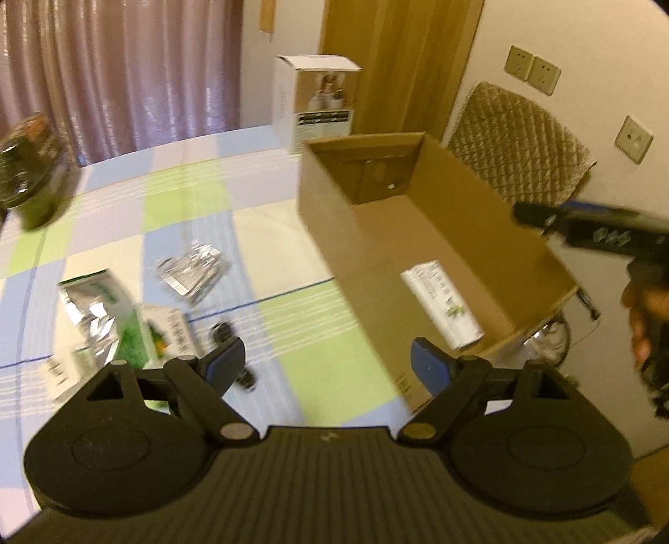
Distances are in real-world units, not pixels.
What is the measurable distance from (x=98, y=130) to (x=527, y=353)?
1735 mm

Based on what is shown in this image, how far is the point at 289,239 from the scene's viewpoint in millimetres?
452

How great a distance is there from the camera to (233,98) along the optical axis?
1342 mm

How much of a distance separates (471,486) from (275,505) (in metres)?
0.035

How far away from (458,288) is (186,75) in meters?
1.439

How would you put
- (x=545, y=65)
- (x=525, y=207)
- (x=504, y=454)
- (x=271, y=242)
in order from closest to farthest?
(x=504, y=454) → (x=525, y=207) → (x=271, y=242) → (x=545, y=65)

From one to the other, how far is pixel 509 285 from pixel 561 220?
254 millimetres

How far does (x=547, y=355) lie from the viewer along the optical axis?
0.562 meters

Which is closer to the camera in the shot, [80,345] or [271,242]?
[80,345]

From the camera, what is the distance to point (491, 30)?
631mm

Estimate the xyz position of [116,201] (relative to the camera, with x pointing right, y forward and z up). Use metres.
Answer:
(-0.385, 0.460, 0.117)

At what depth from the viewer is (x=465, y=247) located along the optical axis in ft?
1.481

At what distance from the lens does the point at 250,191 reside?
514 mm

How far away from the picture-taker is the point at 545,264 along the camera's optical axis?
0.318 m

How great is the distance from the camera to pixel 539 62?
0.552 m

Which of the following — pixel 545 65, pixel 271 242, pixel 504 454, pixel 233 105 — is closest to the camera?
pixel 504 454

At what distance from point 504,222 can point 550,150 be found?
0.451m

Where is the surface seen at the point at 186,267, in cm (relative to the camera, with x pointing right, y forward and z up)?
(-17.9, 36.3, -0.1)

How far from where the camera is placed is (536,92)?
0.608 metres

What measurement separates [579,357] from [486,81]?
88.3cm

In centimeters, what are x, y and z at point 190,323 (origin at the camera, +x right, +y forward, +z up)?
(-16.5, 34.4, -6.9)

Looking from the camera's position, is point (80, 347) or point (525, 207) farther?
point (80, 347)

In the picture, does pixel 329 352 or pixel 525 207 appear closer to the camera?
pixel 525 207
